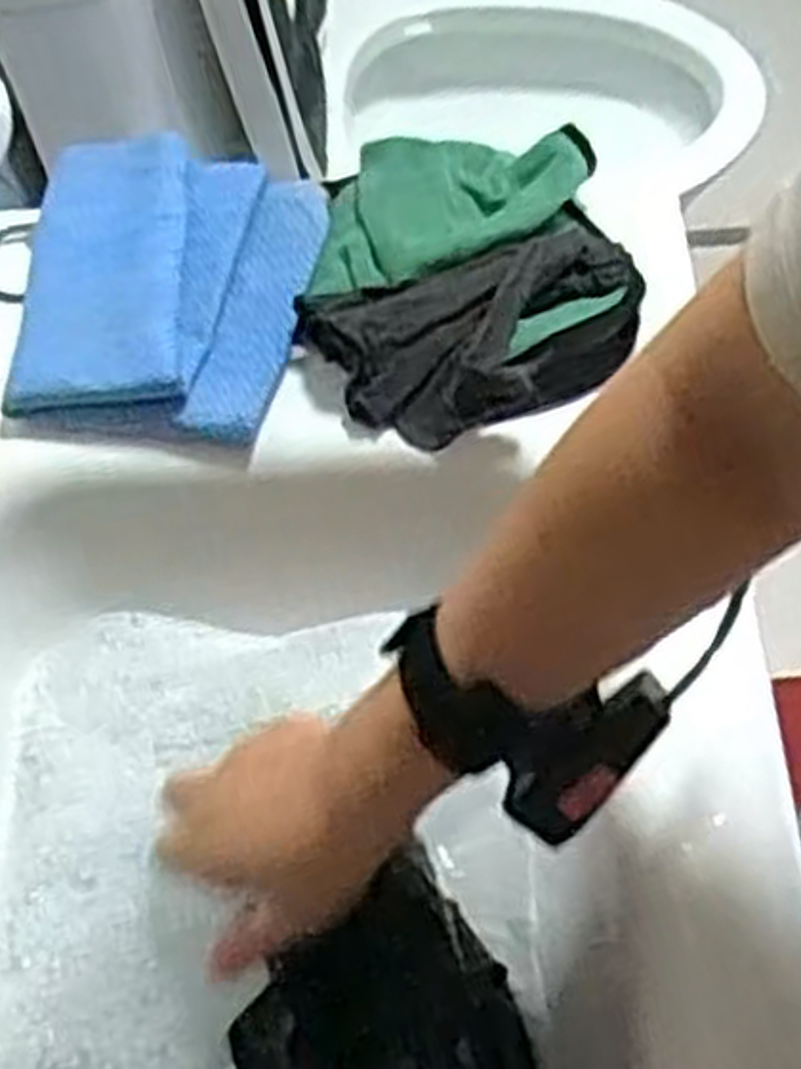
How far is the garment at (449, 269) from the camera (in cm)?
67.2
